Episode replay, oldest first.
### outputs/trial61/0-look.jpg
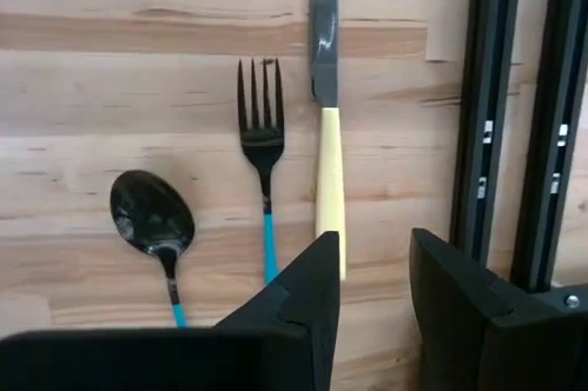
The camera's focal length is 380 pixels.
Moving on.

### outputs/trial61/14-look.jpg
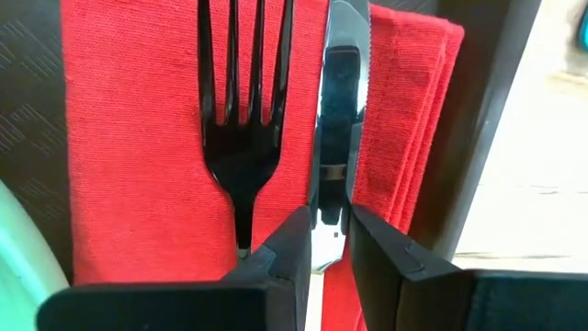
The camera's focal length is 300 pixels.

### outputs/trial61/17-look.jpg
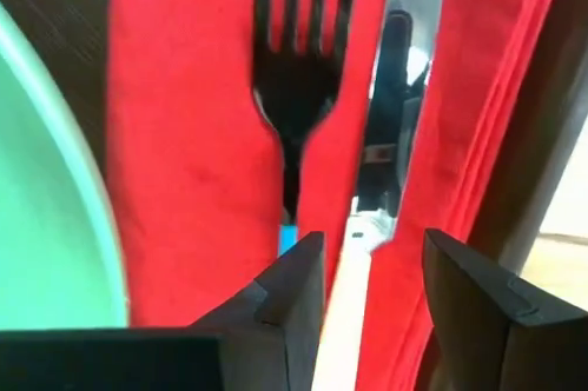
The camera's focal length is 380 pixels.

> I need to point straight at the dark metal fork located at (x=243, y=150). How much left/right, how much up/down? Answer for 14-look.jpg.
Left: 3.0 cm / up: 2.5 cm
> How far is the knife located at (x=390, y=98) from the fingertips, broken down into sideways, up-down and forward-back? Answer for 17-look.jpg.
Right: 0.6 cm / up: 3.8 cm / forward: 2.4 cm
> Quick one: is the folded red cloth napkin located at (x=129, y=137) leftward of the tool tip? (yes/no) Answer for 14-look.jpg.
Yes
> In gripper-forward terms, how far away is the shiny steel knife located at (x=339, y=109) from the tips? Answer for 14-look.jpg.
~0.6 cm
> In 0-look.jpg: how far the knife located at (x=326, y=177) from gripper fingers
~12.3 cm
